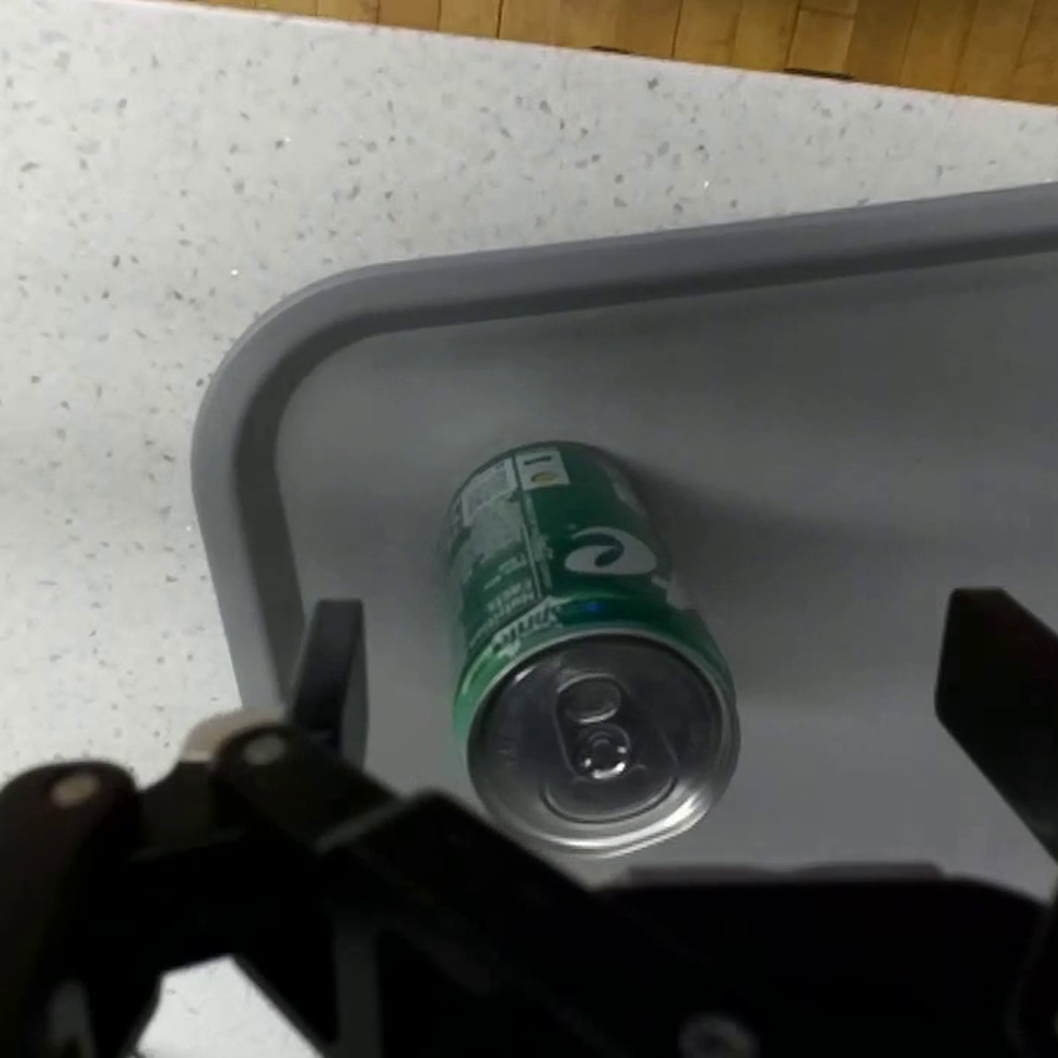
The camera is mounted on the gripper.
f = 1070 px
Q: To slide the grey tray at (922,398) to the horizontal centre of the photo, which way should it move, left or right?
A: left
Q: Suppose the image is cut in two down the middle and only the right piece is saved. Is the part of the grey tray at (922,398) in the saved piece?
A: yes
